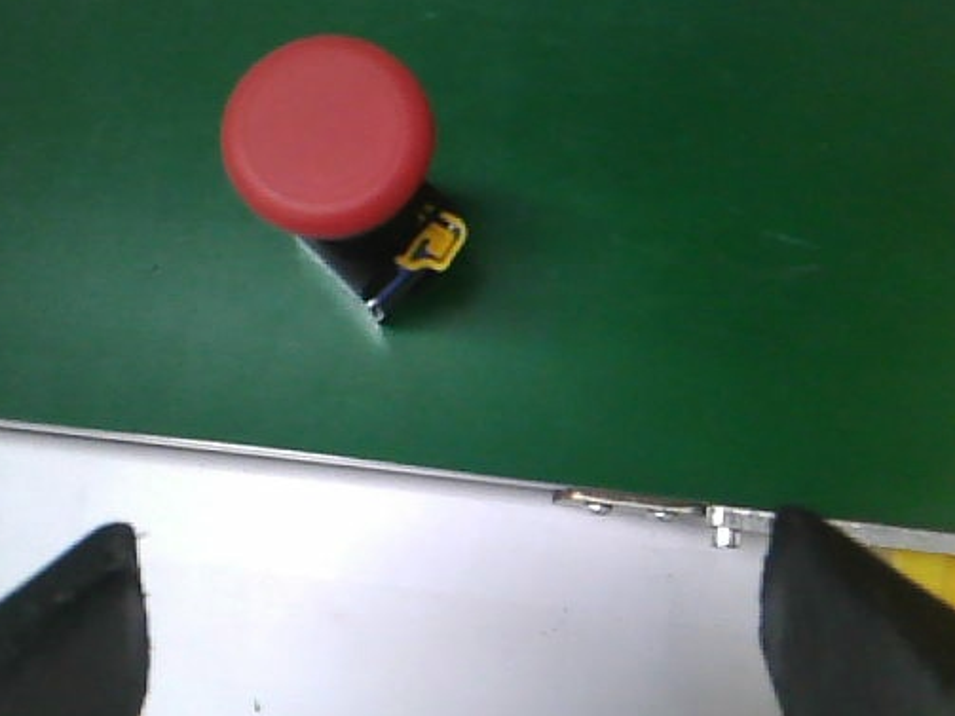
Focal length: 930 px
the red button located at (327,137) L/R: left
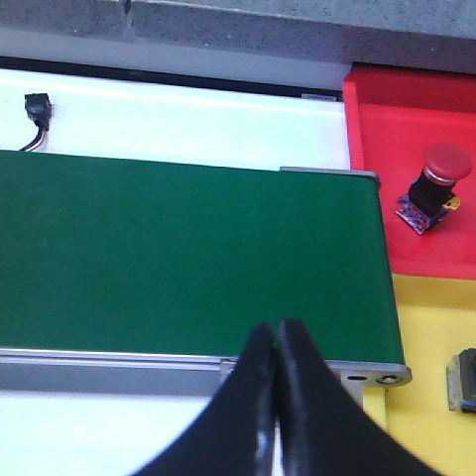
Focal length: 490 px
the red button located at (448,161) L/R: right
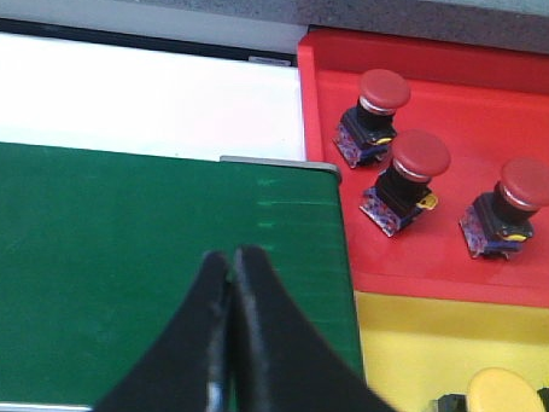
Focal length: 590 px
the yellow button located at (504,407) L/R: right
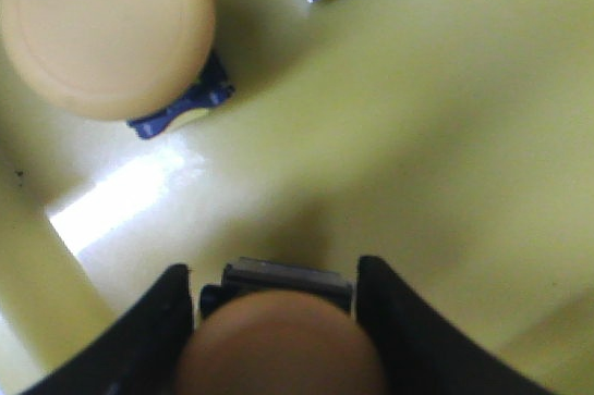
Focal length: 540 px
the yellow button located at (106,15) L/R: left
